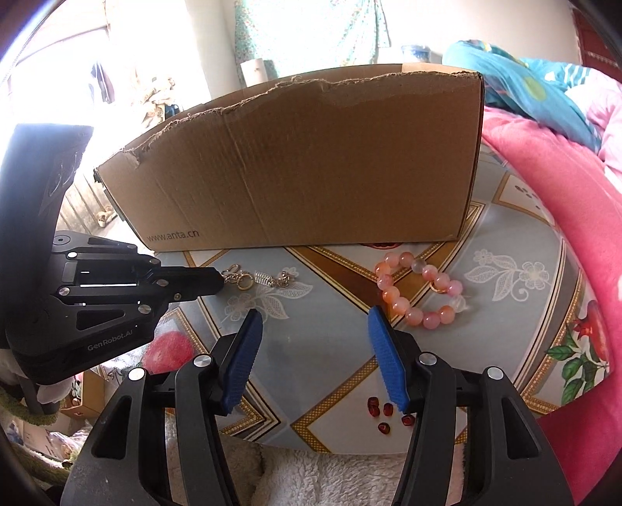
Taking depth into account, what's the distance between the torn cardboard box near [311, 166] and pixel [497, 235]?
(a) 8 inches
(b) 5 inches
(c) 2 inches
(d) 3 inches
b
The torn cardboard box near [311, 166] is how far from the camera?
(a) 5 inches
(b) 14 inches
(c) 23 inches
(d) 8 inches
a
In terms of distance to the camera, which is greater: pixel [365, 206] or pixel [256, 80]?
(a) pixel [365, 206]
(b) pixel [256, 80]
b
Distance from camera: which is greater, the patterned table near [331, 350] or pixel [475, 206]?
(a) the patterned table near [331, 350]
(b) pixel [475, 206]
b
Determine the distance from pixel [397, 58] to the patterned table near [331, 350].
(a) 165 inches
(b) 85 inches
b
What's nearer the camera in this picture, pixel [273, 317] or pixel [207, 243]?
(a) pixel [207, 243]
(b) pixel [273, 317]
b
